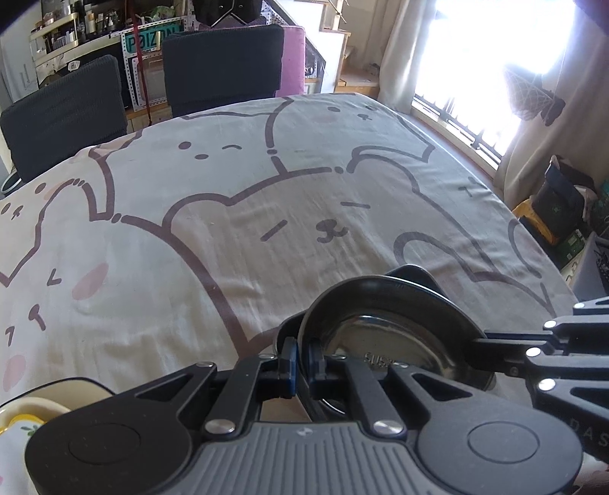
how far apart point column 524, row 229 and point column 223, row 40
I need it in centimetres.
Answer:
89.5 centimetres
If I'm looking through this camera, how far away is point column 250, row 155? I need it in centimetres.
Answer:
34.9 centimetres
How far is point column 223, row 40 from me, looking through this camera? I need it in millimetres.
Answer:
597 millimetres
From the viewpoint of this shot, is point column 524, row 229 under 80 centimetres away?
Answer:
yep
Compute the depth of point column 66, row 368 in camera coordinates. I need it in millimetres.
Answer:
175 millimetres
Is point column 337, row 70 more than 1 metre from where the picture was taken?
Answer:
yep
